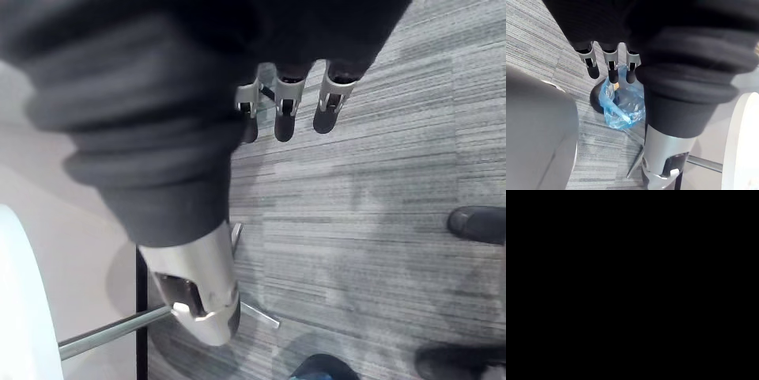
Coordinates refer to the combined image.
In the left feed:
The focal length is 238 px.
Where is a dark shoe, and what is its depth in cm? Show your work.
Position in the image: (479, 224)
Edge pixels: (475, 240), (477, 206)
Size in the image = sqrt((477 - 475)^2 + (240 - 206)^2) = 34 px
Real size ≈ 6.7 cm
Distance from the camera = focal length * real size / size in the image = 238 * 6.7 / 34 = 46.9 cm
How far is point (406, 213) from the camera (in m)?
0.52
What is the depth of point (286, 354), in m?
0.64
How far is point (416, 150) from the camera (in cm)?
52.0
